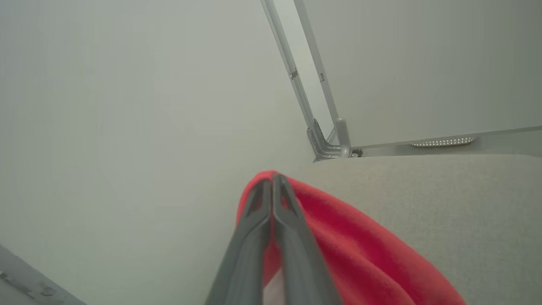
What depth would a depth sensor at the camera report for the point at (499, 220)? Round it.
About 0.29 m.
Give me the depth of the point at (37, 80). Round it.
About 0.42 m.
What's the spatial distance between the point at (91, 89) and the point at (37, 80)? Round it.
About 0.09 m.
